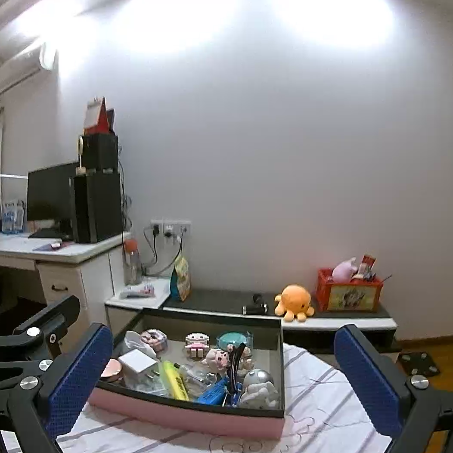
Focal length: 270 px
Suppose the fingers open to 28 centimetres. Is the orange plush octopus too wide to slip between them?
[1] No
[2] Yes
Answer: [1] No
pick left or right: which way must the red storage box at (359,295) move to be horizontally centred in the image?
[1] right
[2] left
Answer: [2] left
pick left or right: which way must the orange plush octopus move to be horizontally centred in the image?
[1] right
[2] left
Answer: [2] left
